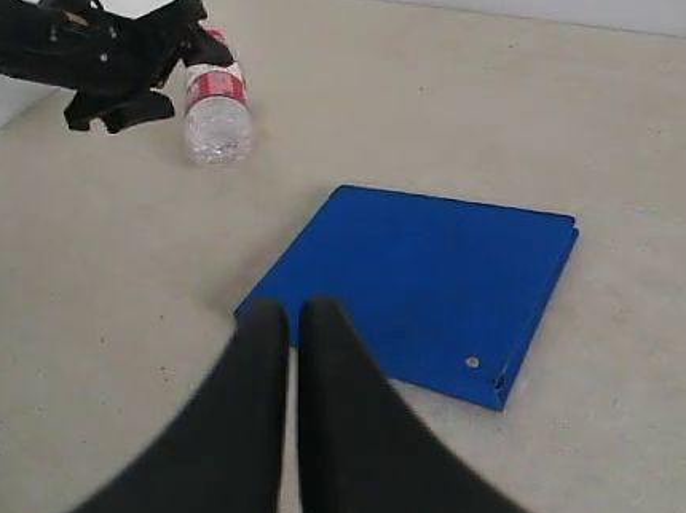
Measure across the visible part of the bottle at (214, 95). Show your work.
Real span ≈ 5.3 cm
Endpoints: (188, 96), (245, 95)
Apparent span = sqrt((245 - 188)^2 + (96 - 95)^2) = 57 px
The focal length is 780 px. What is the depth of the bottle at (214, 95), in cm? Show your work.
Depth = focal length * real span / apparent span = 780 * 5.3 / 57 = 72.5 cm
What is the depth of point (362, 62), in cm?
82.2
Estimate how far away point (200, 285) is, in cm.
61.5
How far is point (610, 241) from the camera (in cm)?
51.9
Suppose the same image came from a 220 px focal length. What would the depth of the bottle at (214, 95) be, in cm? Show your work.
Depth = focal length * real span / apparent span = 220 * 5.3 / 57 = 20.5 cm
